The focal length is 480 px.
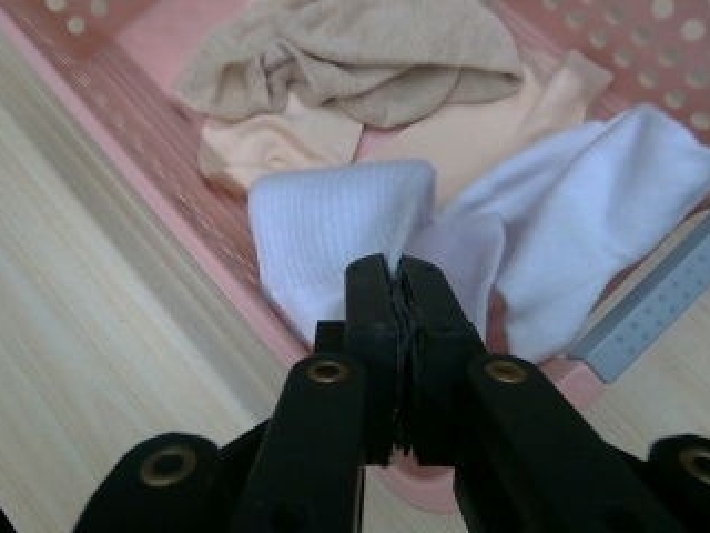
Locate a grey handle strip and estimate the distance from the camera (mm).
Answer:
(673, 285), 143 mm

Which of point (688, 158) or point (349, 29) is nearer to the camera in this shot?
point (688, 158)

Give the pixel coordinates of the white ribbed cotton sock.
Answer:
[498, 238]

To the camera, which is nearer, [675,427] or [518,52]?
[675,427]

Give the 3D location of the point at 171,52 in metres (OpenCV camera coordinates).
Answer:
(-0.102, -0.119, 0.265)

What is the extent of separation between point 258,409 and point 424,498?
0.359 ft

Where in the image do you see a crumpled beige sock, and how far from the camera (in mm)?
(356, 56), 229 mm

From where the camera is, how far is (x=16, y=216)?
0.823 ft

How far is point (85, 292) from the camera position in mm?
240

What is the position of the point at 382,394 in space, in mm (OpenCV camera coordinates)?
(5, 21, 81)

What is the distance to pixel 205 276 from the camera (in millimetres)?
238

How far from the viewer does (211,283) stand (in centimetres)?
23.7

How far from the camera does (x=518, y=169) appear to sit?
195 mm

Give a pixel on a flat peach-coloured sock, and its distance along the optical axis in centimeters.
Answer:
[278, 141], 24.2 centimeters

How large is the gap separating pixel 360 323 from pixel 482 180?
0.444ft

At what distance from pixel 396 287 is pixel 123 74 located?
0.767 feet

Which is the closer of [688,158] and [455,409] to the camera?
[455,409]

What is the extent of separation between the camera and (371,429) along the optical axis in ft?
0.27

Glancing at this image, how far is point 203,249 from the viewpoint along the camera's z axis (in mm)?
153

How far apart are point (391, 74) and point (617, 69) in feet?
0.35

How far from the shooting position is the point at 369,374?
0.262 ft
